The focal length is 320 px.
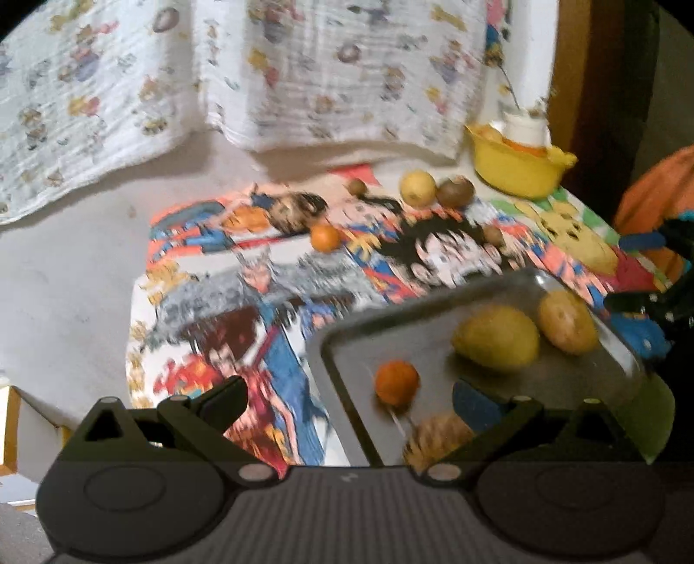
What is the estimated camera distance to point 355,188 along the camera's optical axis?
0.479m

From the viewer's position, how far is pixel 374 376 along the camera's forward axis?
255 millimetres

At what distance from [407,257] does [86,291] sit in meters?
0.547

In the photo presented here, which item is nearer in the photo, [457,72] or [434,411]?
[434,411]

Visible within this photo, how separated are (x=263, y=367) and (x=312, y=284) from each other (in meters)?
0.109

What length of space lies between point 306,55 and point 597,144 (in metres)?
0.667

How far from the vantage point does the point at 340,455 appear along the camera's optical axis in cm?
20.8

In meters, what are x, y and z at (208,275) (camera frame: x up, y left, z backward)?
(0.028, 0.155, -0.326)

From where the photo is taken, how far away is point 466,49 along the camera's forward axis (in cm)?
39.5

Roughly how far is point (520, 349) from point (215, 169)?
0.463 metres

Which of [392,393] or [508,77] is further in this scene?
[508,77]

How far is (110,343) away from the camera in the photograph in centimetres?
51.8

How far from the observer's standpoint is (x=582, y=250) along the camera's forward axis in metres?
0.413

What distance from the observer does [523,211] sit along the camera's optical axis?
484 millimetres

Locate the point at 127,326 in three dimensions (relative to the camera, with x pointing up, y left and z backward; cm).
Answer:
(-4.9, 43.5, -51.6)

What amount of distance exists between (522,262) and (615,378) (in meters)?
0.196

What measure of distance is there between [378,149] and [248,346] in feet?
1.355

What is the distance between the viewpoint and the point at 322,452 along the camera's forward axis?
0.210m

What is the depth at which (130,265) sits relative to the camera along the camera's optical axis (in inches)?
17.81

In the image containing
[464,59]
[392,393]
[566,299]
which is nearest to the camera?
[392,393]

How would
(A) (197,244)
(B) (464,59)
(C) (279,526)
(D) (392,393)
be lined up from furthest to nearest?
(B) (464,59) > (A) (197,244) > (D) (392,393) > (C) (279,526)

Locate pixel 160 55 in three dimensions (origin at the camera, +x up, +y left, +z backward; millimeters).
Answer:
(303, 234, -255)

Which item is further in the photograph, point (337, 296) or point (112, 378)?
point (112, 378)
